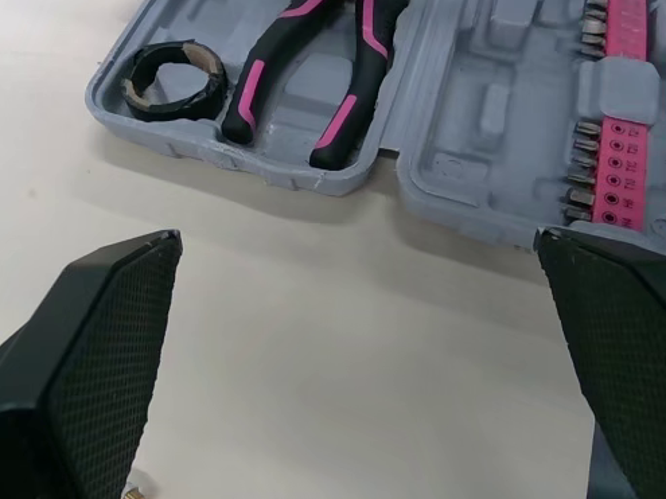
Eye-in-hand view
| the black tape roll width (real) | 4.5 centimetres |
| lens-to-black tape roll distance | 22.2 centimetres |
